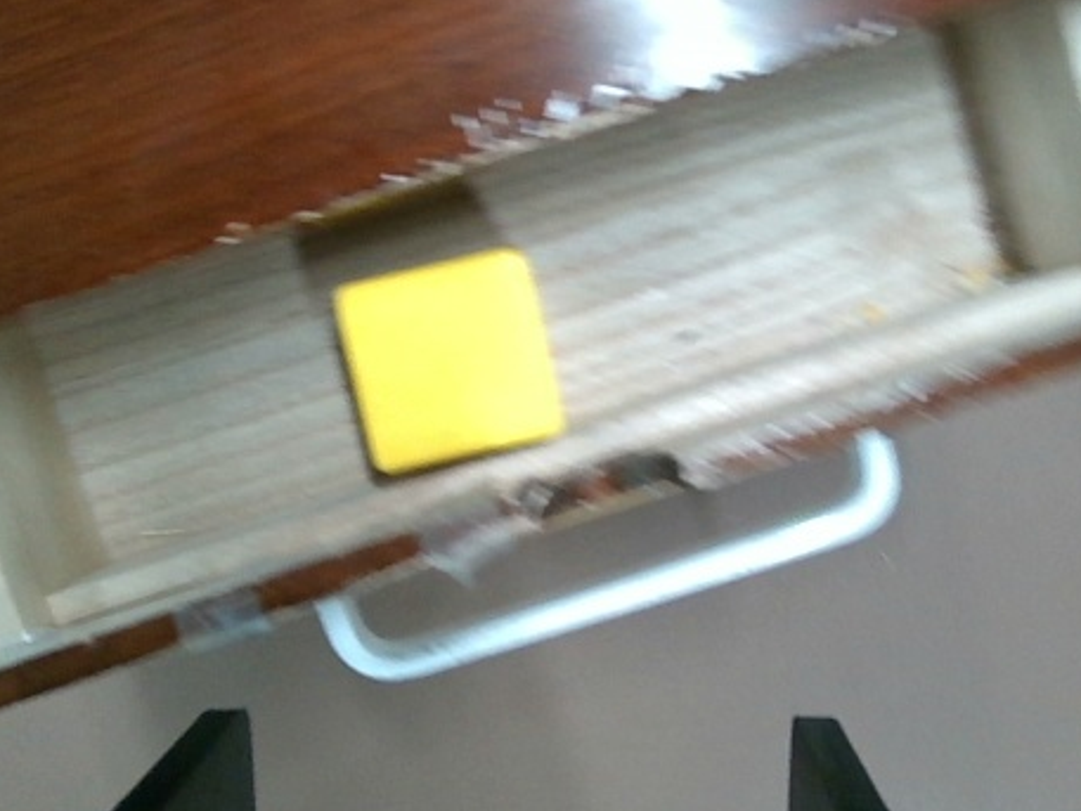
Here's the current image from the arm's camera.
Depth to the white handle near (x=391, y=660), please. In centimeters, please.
about 25.1 cm
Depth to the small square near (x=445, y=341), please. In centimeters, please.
about 23.4 cm
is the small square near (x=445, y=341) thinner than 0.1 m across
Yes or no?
yes
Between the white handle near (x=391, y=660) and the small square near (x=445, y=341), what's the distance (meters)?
about 0.090 m
